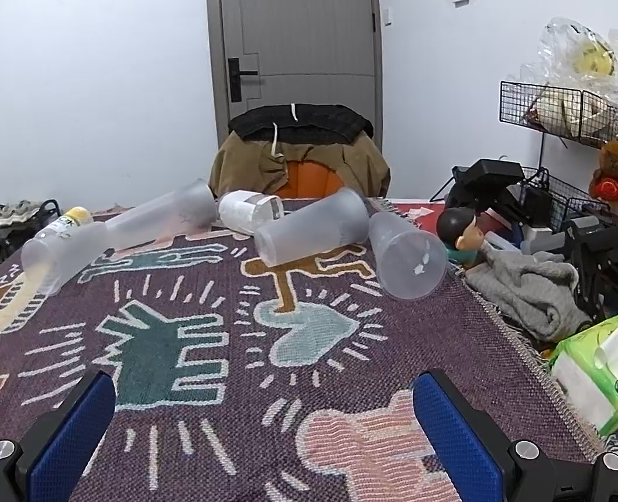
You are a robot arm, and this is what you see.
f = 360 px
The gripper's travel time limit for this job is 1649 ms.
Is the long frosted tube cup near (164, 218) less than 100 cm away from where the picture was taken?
Yes
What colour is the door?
Grey
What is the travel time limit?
The travel time limit is 1649 ms.
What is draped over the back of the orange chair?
A tan and black jacket.
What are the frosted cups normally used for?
They are normally used for holding drinks.
